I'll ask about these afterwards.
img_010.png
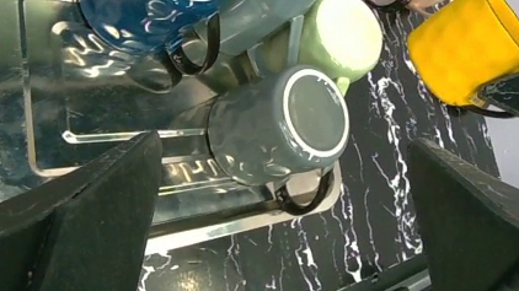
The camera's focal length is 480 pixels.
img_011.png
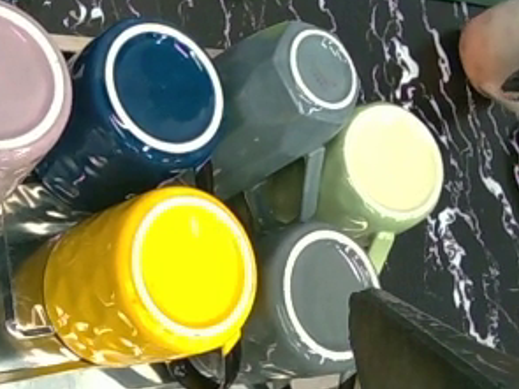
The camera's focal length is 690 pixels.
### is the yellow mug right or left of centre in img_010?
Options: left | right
right

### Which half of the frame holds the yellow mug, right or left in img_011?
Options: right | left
left

